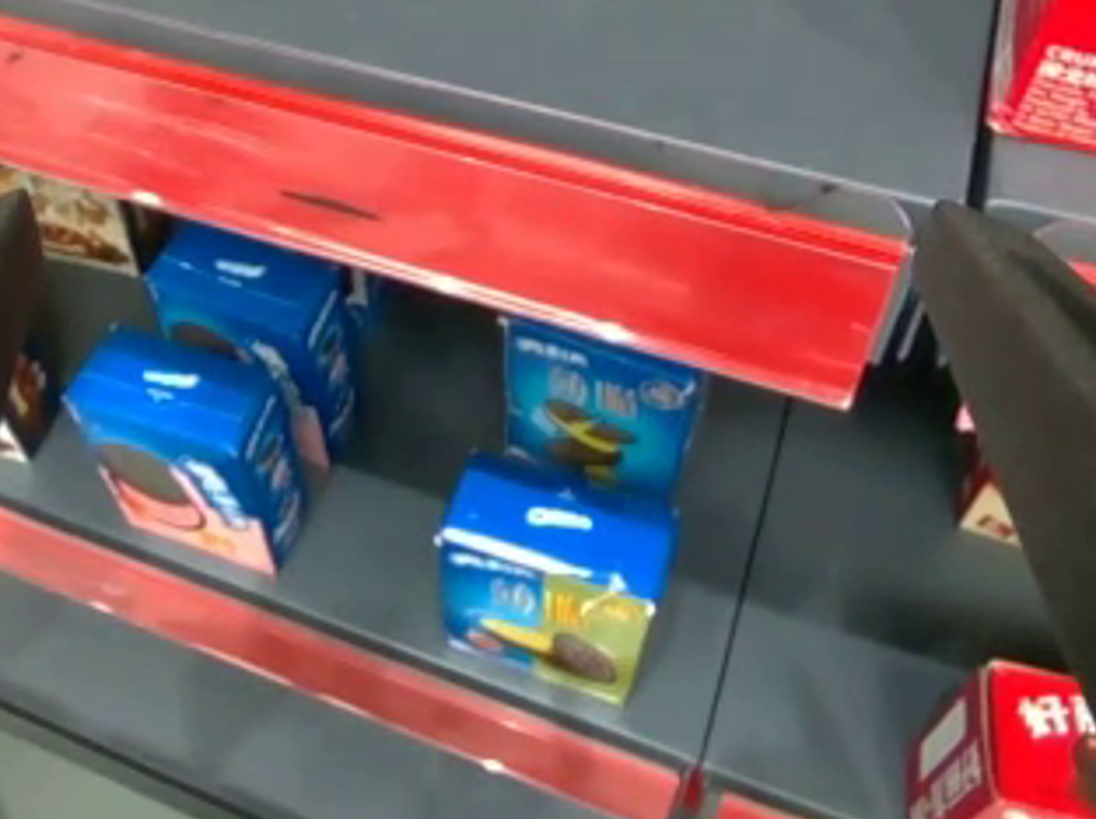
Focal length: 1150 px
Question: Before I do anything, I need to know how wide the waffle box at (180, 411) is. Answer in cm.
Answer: Roughly 13.0 centimeters.

